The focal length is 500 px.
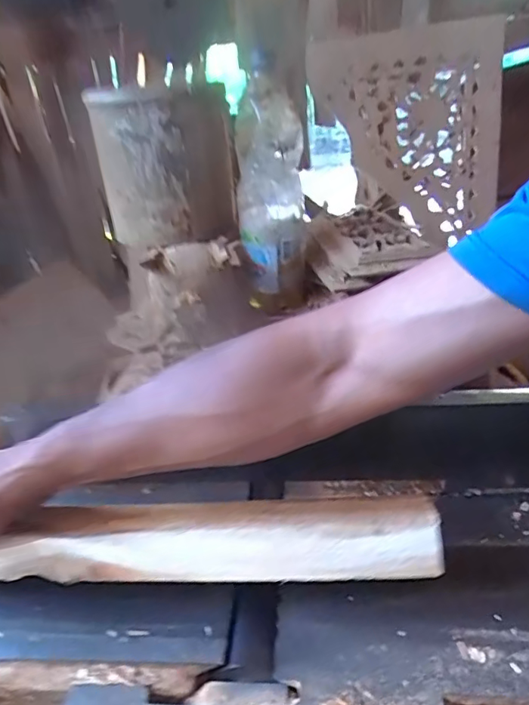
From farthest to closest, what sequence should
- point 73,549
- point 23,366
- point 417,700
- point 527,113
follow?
point 23,366 > point 527,113 > point 73,549 > point 417,700

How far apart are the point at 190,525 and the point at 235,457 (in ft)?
0.249

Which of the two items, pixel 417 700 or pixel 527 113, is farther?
pixel 527 113

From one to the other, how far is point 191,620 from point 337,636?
111 mm

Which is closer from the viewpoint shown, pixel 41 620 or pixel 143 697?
pixel 143 697

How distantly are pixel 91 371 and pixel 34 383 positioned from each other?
0.158 metres

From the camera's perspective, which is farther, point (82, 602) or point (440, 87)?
point (440, 87)

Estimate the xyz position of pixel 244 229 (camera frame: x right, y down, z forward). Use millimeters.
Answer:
(-27, -167, 676)

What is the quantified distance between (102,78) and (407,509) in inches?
52.97

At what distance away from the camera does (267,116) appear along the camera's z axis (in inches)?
23.59

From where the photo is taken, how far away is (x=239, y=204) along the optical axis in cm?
68.3

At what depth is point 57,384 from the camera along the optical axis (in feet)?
4.788

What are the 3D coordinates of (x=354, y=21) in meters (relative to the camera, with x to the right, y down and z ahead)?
(0.197, -0.729, 1.093)

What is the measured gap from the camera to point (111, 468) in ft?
1.193

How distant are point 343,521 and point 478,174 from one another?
0.958 m

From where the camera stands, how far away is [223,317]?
2.297ft

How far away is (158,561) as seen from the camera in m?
0.375

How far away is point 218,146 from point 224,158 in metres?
0.022

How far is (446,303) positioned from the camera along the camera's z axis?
10.77 inches

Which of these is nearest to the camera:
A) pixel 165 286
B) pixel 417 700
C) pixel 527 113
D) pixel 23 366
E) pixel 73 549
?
pixel 417 700

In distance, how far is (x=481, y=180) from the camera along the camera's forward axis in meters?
1.080

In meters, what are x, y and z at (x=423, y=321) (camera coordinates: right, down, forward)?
(0.090, -0.018, 0.281)

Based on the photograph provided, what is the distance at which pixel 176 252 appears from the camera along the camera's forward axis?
2.141 feet
